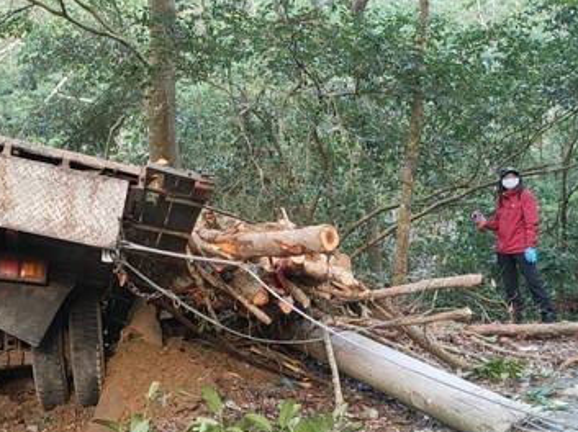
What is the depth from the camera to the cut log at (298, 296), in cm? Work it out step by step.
Edges: (284, 279), (309, 307)
Actual size parallel to the image plane: about 24.7 cm
Size in the image = sqrt((309 - 284)^2 + (307 - 279)^2) = 38 px
Focal length: about 830 px
Distance from the camera = focal length * actual size / size in the image = 830 * 24.7 / 38 = 539.5 cm
